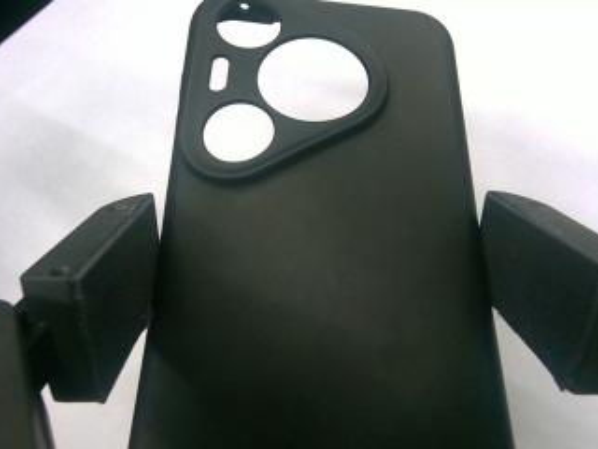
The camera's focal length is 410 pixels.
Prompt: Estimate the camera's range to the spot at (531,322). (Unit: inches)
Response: 3.2

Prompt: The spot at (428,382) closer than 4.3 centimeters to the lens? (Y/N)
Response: N

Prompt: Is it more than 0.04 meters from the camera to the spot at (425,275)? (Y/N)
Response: Y

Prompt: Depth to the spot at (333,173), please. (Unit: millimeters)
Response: 95

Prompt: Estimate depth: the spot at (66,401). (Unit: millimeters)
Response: 70

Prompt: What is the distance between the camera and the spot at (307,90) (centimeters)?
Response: 23.6

